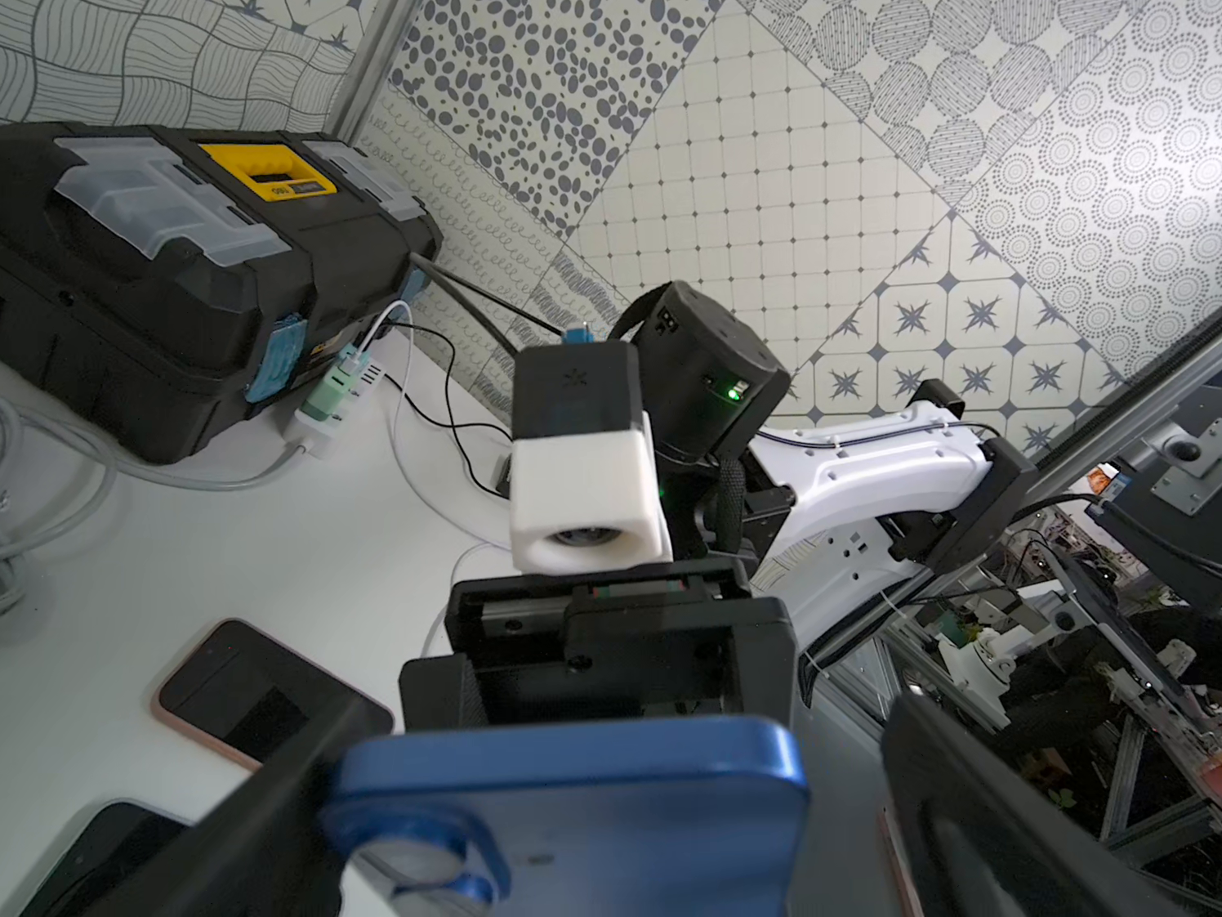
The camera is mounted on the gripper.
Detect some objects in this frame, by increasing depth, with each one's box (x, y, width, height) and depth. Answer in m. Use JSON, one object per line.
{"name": "black smartphone", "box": [20, 802, 168, 115], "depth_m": 0.303}
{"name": "black smartphone", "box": [153, 619, 240, 150], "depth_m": 0.384}
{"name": "white power strip", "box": [283, 361, 101, 99], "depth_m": 0.568}

